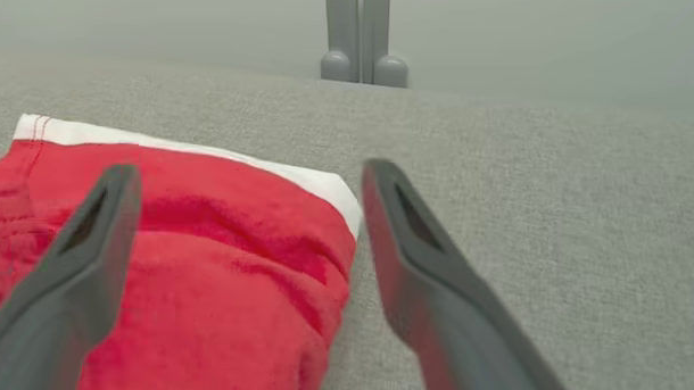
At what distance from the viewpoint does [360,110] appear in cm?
38.6

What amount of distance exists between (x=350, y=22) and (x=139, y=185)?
0.617 m

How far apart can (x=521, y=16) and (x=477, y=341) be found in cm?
61.5

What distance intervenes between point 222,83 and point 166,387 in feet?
0.943

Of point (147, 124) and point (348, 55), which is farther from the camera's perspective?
point (348, 55)

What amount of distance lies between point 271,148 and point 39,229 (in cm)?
17.0

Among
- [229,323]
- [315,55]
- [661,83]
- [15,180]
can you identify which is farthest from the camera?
[315,55]

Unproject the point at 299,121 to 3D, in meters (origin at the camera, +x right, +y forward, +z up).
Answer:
(-0.030, 0.370, 0.048)

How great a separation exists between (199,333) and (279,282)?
39 mm

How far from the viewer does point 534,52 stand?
657mm

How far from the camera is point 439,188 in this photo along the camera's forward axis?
31.5 centimetres

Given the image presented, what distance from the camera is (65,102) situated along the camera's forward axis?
15.39 inches

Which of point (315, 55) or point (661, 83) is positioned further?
point (315, 55)

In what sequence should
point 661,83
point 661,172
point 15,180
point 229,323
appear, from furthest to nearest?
1. point 661,83
2. point 661,172
3. point 15,180
4. point 229,323

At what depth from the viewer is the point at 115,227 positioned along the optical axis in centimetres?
8.6

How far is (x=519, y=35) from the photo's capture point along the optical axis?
647 millimetres

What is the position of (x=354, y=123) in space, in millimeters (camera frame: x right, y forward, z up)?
(5, 369, 46)

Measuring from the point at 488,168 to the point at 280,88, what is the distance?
161 millimetres

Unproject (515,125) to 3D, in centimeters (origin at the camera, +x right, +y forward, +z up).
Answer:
(10.2, 36.9, 4.3)

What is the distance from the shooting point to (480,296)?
0.278 feet

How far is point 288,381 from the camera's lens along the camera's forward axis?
183 mm

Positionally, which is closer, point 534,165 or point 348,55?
point 534,165

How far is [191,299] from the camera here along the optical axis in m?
0.187
